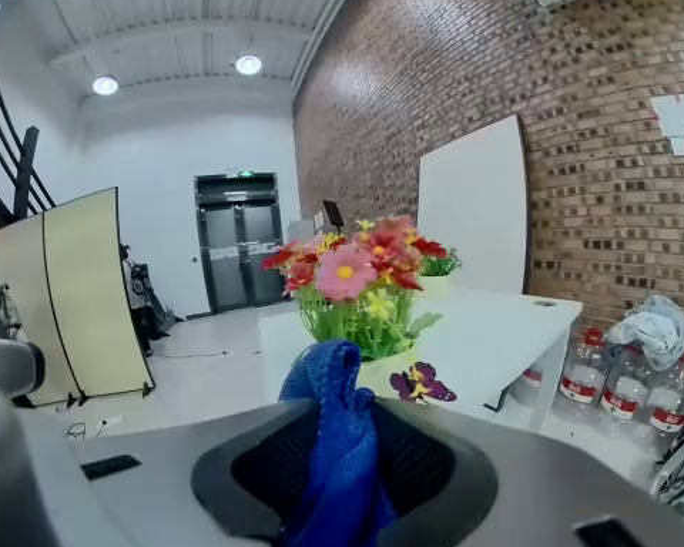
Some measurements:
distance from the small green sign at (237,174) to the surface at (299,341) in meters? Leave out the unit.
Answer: 5.36
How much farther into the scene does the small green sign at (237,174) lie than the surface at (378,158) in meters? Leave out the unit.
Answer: 2.24
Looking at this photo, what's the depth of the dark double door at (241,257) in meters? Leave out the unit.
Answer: 4.80
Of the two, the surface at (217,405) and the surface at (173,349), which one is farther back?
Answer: surface at (173,349)
